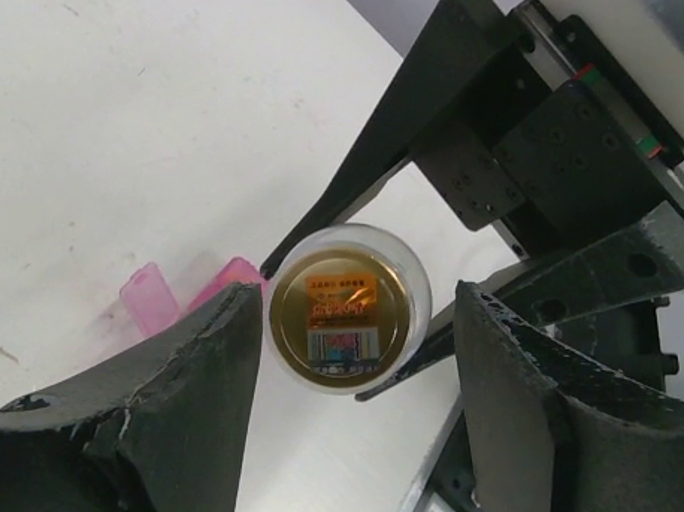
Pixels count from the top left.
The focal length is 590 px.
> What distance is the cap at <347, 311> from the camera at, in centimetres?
Its depth is about 15.0 cm.
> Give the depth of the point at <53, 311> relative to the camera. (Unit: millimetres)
It's about 329 mm away.
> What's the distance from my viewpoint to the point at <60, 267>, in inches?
Close to 13.4 in.
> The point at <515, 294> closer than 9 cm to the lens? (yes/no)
no
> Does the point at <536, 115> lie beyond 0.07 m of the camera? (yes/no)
yes
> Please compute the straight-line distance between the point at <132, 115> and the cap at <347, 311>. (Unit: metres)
Straight line: 0.323 m.
